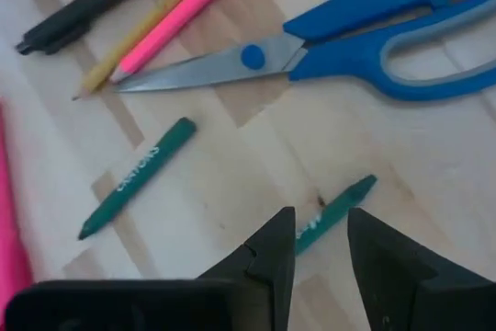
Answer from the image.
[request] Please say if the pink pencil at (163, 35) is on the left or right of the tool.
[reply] Left.
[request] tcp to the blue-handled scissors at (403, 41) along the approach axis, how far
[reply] 0.028 m.
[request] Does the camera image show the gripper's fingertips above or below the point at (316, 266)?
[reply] Above.
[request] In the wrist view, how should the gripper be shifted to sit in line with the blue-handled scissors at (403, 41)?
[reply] Right: 0.032 m, then up: 0.061 m.
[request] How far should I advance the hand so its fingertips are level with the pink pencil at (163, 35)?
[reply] 0.059 m.
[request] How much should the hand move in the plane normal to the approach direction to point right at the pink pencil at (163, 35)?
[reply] Left: 0.073 m, then up: 0.065 m.
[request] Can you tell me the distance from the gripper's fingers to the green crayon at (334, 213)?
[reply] 0.018 m.
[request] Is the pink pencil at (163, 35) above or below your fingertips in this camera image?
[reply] Above.
